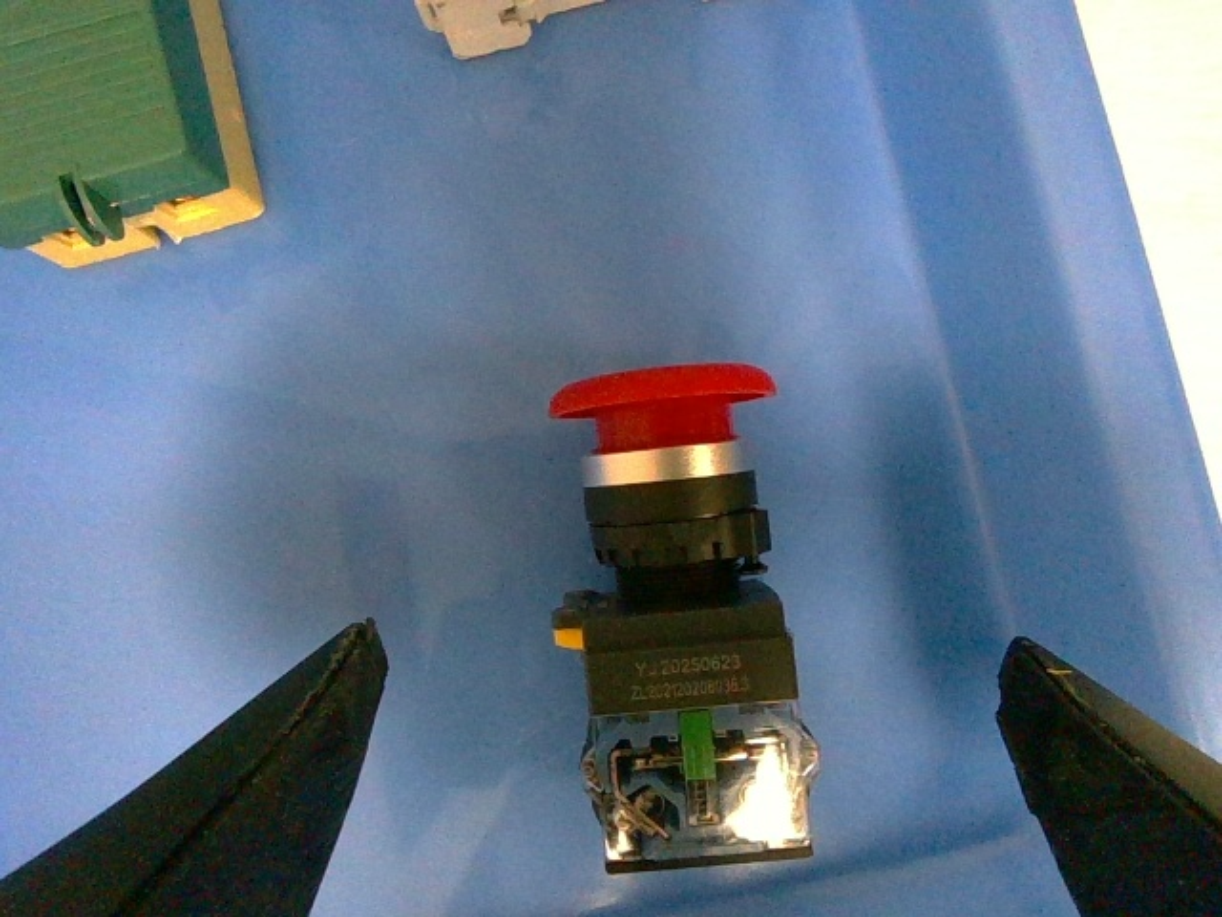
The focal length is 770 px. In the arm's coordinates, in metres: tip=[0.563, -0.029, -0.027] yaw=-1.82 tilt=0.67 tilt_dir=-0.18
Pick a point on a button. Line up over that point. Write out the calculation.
Button: at (678, 633)
Going straight down, the gripper lands at: (673, 625)
Error right in the image ≈ 0.000 m
Error up in the image ≈ -0.002 m
Image right, in the arm's axes = (cos(yaw), sin(yaw)) = (cos(-1.82), sin(-1.82)) = (-0.247, -0.969)
Image up, in the arm's axes = (-sin(yaw), cos(yaw)) = (0.969, -0.247)
Move = error right × image right + error up × image up = 0.000 × (-0.247, -0.969) + (-0.002) × (0.969, -0.247) = (-0.002, 0.000) m
New position = tip + move = (0.563, -0.029) + (-0.002, 0.000) = (0.561, -0.029) m
Distance to move = √((-0.002)² + 0.000²) = 0.002 m
Lined up before the move (within 0.02 m)? 0.002 < 0.02, so yes
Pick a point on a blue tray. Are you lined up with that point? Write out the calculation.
Blue tray: at (955, 287)
Going straight down, the gripper lands at: (673, 625)
Error right in the image ≈ 0.051 m
Error up in the image ≈ 0.059 m
Image right, in the arm's axes = (cos(yaw), sin(yaw)) = (cos(-1.82), sin(-1.82)) = (-0.247, -0.969)
Image up, in the arm's axes = (-sin(yaw), cos(yaw)) = (0.969, -0.247)
Move = error right × image right + error up × image up = 0.051 × (-0.247, -0.969) + 0.059 × (0.969, -0.247) = (0.045, -0.064) m
New position = tip + move = (0.563, -0.029) + (0.045, -0.064) = (0.608, -0.093) m
Distance to move = √(0.045² + (-0.064)²) = 0.078 m
Lined up (within 0.02 m)? 0.078 ≥ 0.02, so no
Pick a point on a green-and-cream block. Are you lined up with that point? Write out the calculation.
Green-and-cream block: at (115, 115)
Going straight down, the gripper lands at: (673, 625)
Error right in the image ≈ -0.093 m
Error up in the image ≈ 0.079 m
Image right, in the arm's axes = (cos(yaw), sin(yaw)) = (cos(-1.82), sin(-1.82)) = (-0.247, -0.969)
Image up, in the arm's axes = (-sin(yaw), cos(yaw)) = (0.969, -0.247)
Move = error right × image right + error up × image up = -0.093 × (-0.247, -0.969) + 0.079 × (0.969, -0.247) = (0.100, 0.071) m
New position = tip + move = (0.563, -0.029) + (0.100, 0.071) = (0.663, 0.042) m
Distance to move = √(0.100² + 0.071²) = 0.123 m
Lined up (within 0.02 m)? 0.123 ≥ 0.02, so no
